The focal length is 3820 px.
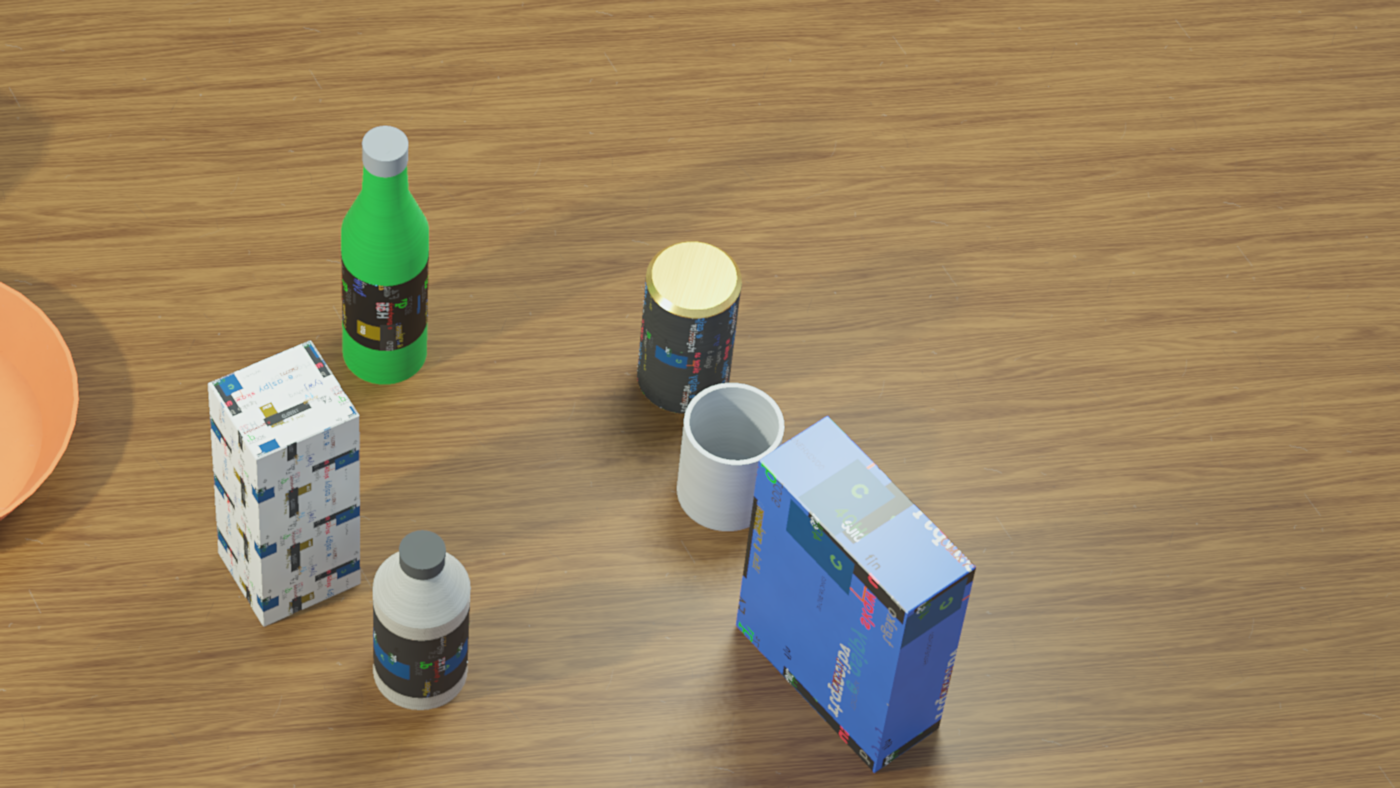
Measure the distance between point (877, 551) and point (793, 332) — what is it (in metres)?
0.38

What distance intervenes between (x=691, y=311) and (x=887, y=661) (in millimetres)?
308

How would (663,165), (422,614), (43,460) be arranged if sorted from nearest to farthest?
(422,614), (43,460), (663,165)

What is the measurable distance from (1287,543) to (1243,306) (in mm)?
208

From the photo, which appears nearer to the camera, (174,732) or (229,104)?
(174,732)

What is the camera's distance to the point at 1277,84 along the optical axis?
292.5cm

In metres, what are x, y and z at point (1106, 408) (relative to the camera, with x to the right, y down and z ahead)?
(0.291, 0.010, 2.733)

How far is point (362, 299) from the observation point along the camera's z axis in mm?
2628

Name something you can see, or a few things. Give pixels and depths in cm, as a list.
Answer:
- bottle (421, 624): 246.6 cm
- can (687, 323): 261.4 cm

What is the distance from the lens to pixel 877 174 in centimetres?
284.6

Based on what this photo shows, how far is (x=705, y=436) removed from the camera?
266.2 cm

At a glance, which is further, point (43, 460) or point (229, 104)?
point (229, 104)

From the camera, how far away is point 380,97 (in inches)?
112.47

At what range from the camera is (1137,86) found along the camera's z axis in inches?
114.72

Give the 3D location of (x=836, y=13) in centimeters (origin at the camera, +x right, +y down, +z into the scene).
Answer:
(10.5, -29.2, 293.7)

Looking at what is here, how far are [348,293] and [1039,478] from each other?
50.2cm

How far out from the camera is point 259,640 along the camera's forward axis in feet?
8.44

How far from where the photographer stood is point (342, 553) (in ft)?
8.40
